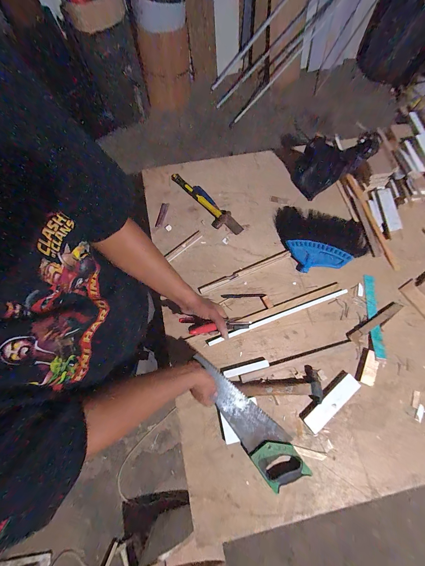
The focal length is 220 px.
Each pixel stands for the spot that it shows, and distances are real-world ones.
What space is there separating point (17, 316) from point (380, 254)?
0.976 meters

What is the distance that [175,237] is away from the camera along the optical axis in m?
0.794

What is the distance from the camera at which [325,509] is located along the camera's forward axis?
572mm

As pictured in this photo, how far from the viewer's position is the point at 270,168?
855 mm

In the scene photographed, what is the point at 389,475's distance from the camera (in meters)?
0.590

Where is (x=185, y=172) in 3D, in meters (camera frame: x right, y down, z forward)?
(-0.104, -0.431, 0.850)

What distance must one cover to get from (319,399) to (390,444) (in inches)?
8.77

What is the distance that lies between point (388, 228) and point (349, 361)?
49.1cm

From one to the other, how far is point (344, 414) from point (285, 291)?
0.396 metres

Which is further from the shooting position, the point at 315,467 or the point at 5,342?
the point at 315,467

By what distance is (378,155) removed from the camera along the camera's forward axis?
0.755 meters

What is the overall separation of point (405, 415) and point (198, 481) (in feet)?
2.040

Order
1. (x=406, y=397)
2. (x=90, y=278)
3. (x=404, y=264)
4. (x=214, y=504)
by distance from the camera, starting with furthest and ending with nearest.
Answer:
1. (x=404, y=264)
2. (x=406, y=397)
3. (x=214, y=504)
4. (x=90, y=278)

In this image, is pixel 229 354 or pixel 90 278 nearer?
pixel 90 278

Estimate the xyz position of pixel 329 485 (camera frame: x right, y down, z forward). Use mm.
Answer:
(313, 545, 586)

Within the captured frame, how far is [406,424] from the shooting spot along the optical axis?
62.9 cm

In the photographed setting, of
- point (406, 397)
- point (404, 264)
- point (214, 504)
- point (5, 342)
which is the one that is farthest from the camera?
point (404, 264)

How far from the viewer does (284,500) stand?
0.581m

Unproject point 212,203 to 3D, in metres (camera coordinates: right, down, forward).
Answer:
(-0.001, -0.300, 0.818)

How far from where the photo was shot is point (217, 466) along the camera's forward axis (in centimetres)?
60.6

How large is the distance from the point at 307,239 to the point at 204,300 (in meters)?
0.474

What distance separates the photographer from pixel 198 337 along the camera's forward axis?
0.691 meters

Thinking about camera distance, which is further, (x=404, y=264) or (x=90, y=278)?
(x=404, y=264)
